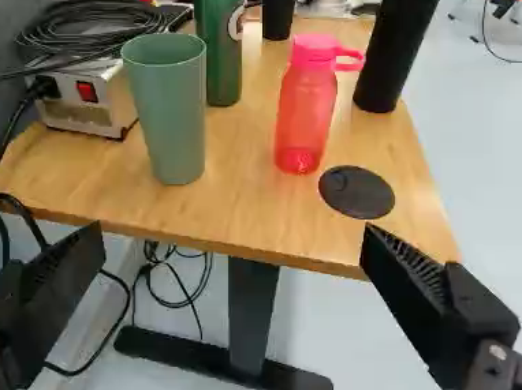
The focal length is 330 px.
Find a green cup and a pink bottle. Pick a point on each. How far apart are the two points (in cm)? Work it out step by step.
Green cup: pixel (176, 149), depth ≈ 37.7 cm
Pink bottle: pixel (308, 96), depth ≈ 36.2 cm
Gap across the image ≈ 15.9 cm
Depth gap = 37.7 - 36.2 = 1.5 cm
Total distance = √(gap across the image² + depth gap²) = √(15.9² + 1.5²) = 16.0 cm
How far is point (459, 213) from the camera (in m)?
1.267
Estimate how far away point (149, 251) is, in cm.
103.6
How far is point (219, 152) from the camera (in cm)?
46.9
